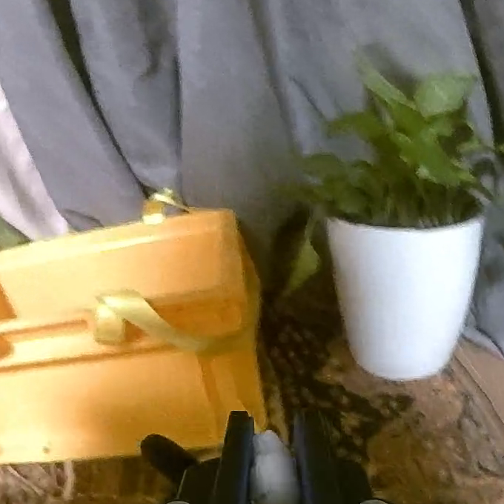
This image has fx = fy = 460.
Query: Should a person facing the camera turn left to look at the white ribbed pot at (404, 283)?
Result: yes
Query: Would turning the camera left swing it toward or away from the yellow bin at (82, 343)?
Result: toward
